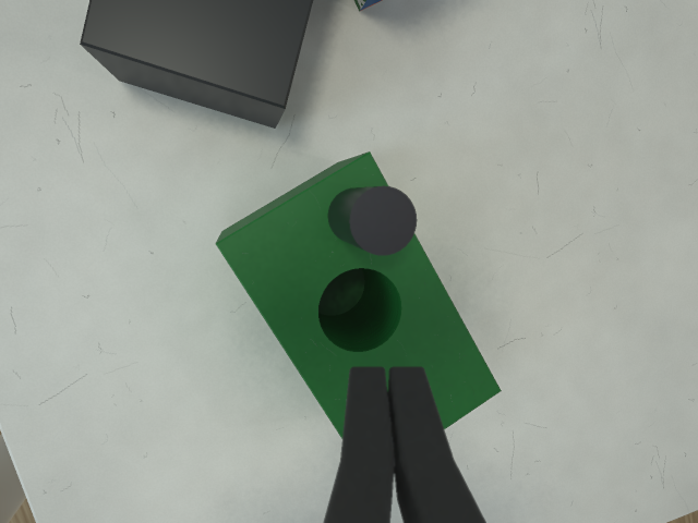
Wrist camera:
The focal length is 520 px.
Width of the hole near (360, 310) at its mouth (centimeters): 2.9
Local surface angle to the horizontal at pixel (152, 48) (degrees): 0
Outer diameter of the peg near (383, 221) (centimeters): 1.8
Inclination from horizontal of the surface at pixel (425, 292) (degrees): 0
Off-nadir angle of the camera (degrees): 14
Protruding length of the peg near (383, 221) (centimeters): 3.5
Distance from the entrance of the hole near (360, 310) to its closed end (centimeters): 5.5
